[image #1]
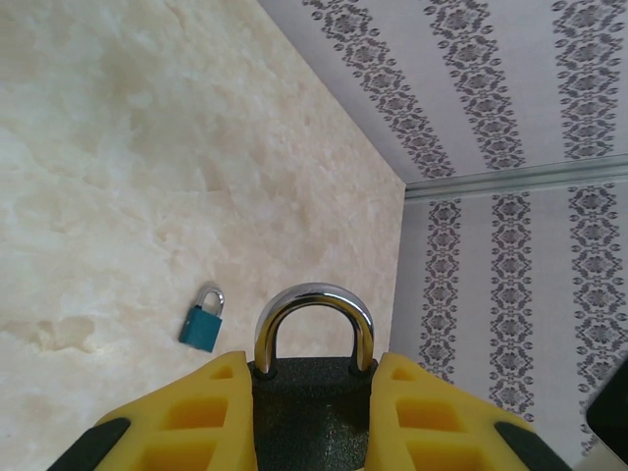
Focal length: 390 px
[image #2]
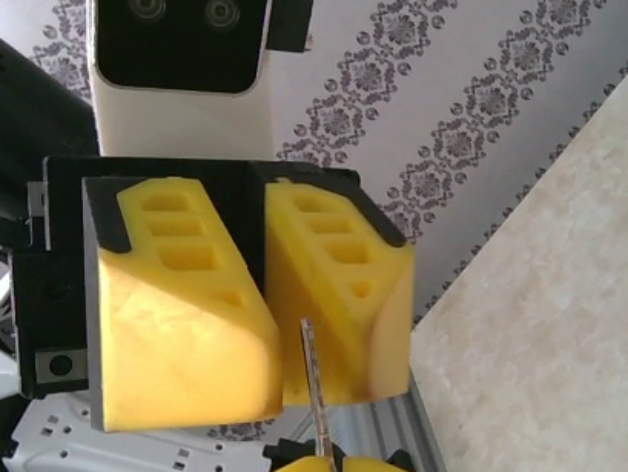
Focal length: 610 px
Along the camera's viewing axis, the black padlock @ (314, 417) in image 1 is 8.5 centimetres out.
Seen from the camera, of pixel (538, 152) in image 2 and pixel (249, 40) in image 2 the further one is pixel (538, 152) in image 2.
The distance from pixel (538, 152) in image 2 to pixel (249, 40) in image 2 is 61.7 centimetres.
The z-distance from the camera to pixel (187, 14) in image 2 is 15.9 centimetres.
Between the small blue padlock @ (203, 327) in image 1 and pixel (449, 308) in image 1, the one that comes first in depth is the small blue padlock @ (203, 327) in image 1.
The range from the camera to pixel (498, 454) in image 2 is 47.6 centimetres.
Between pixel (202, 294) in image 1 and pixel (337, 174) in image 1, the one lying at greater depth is pixel (337, 174) in image 1.
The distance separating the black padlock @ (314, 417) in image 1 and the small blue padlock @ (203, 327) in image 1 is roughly 30.8 centimetres.
